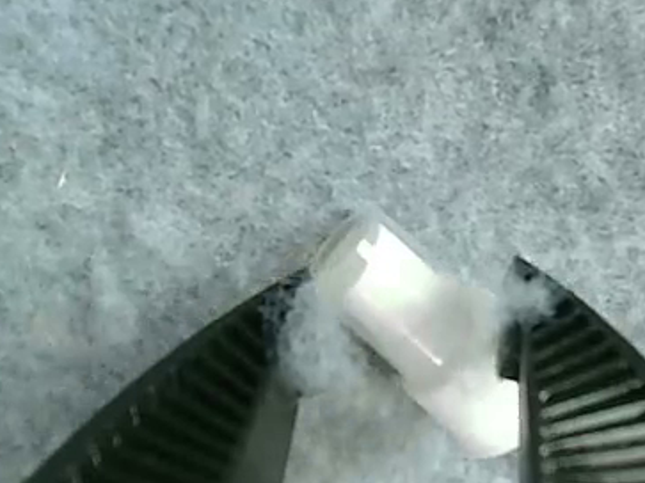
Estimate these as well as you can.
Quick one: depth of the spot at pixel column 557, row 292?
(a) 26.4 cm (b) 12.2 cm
b
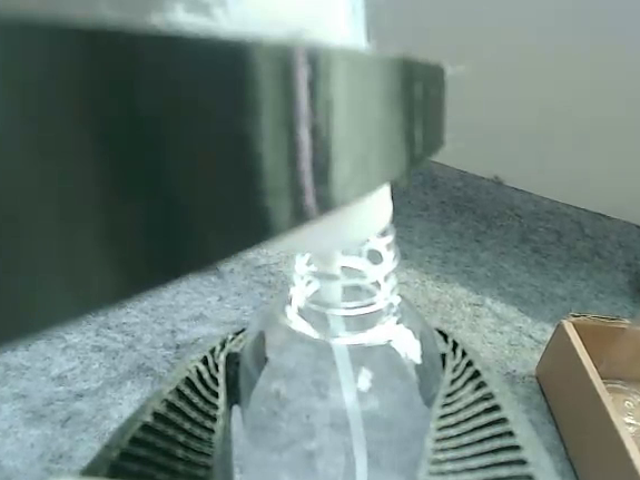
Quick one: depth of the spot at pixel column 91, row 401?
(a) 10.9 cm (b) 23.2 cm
b
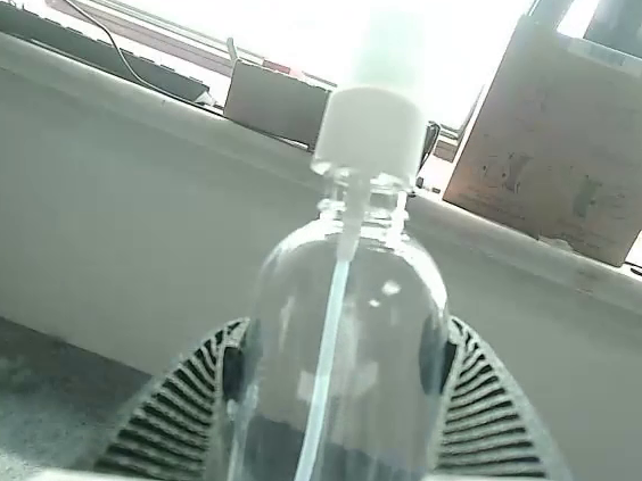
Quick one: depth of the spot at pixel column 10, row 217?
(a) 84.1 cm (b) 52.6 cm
b
